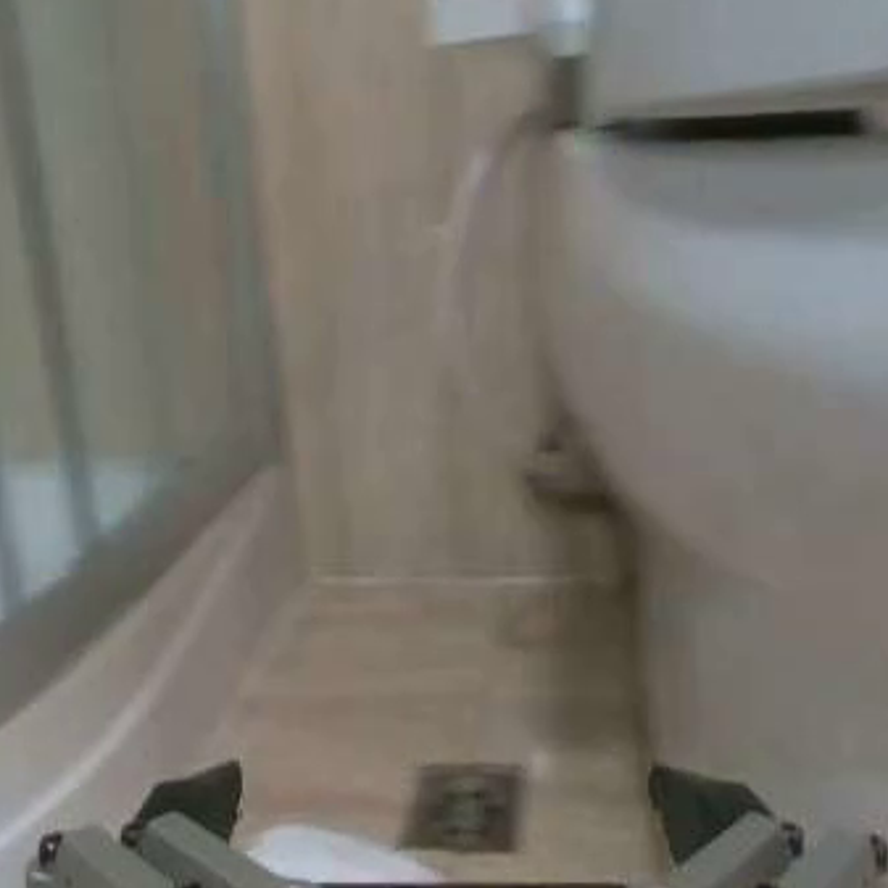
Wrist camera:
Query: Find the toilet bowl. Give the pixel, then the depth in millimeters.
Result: [870, 391], 330mm
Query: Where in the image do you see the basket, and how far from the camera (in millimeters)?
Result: This photo doesn't show any basket.
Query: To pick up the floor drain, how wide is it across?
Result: The real width of the floor drain is roughly 103mm.
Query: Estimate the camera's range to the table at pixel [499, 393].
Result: I'd need a view that shows the table, and this one doesn't.
